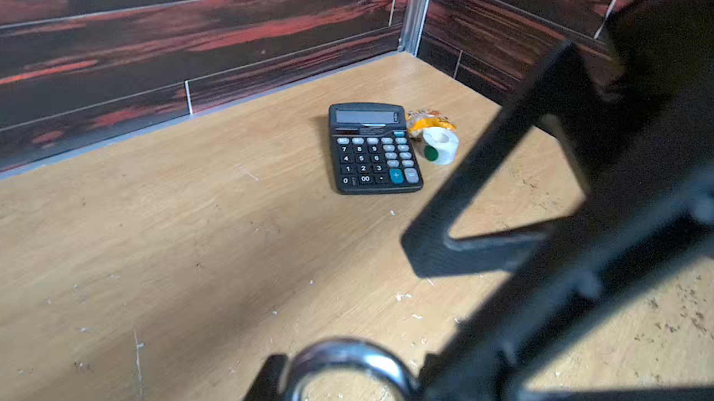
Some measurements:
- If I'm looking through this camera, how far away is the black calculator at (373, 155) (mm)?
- approx. 515 mm
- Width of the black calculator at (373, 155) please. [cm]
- approx. 11.6 cm
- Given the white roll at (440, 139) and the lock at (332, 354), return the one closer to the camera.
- the lock
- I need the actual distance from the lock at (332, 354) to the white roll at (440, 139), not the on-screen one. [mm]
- approx. 499 mm
